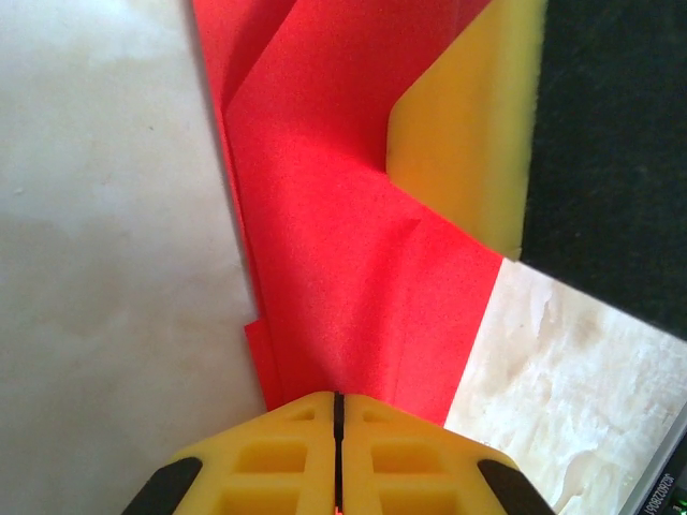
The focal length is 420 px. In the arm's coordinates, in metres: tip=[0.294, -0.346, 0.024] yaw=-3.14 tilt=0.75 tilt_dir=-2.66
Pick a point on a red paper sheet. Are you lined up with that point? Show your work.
Red paper sheet: pixel (373, 290)
Where the gripper would land if lowered straight down: (317, 401)
Error right in the picture ≈ 0.014 m
Error up in the picture ≈ 0.026 m
Picture right, in the arm's axes = (cos(yaw), sin(yaw)) = (cos(-3.14), sin(-3.14)) = (-1.000, -0.002)
Picture up, in the arm's axes = (-sin(yaw), cos(yaw)) = (0.002, -1.000)
Move = error right * picture right + error up * picture up = 0.014 * (-1.000, -0.002) + 0.026 * (0.002, -1.000) = (-0.014, -0.026) m
Target = tip + move = (0.294, -0.346) + (-0.014, -0.026) = (0.280, -0.372) m
Distance to move = sqrt((-0.014)^2 + (-0.026)^2) = 0.030 m
Lined up (within 0.02 m)? 0.030 >= 0.02, so no
